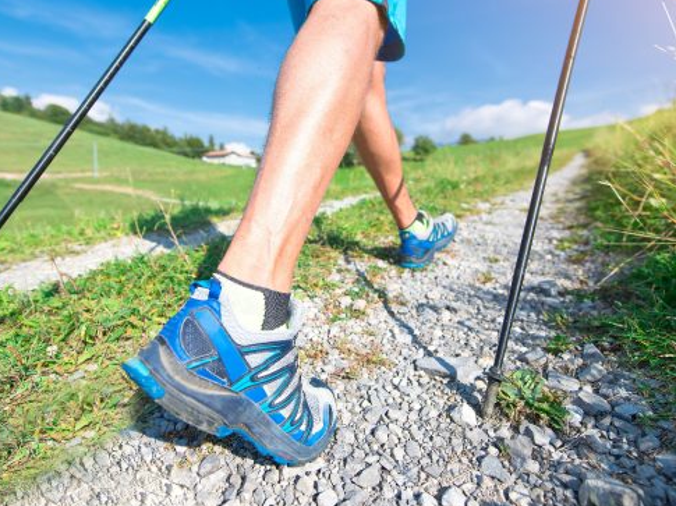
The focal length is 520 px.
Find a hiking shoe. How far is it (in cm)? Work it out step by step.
Position in the image: (237, 379)
Endpoints: (159, 332), (332, 435)
Apparent size = √((332 − 159)² + (435 − 332)²) = 201 px
Real size ≈ 26.4 cm
Distance from the camera = focal length × real size ÷ apparent size = 520 × 26.4 ÷ 201 = 68.3 cm
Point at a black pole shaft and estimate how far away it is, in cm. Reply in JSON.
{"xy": [537, 191], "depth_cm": 82.8}
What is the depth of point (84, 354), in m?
0.973
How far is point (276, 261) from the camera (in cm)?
71.1
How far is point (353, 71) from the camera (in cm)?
74.6
